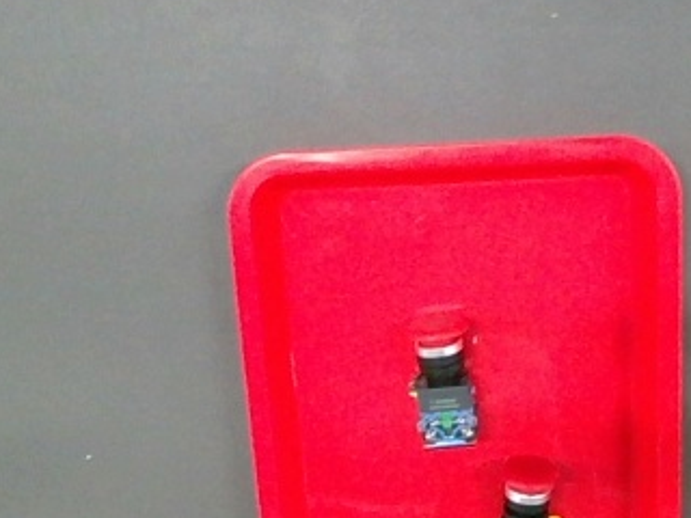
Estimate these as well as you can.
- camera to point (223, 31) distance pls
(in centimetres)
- 52.4 centimetres
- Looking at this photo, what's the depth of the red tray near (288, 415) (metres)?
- 0.551 metres
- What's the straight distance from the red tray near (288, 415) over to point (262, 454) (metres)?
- 0.030 metres
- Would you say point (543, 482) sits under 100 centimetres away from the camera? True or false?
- True
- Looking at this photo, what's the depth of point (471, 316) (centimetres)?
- 52.3 centimetres
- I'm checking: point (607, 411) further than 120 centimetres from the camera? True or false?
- False
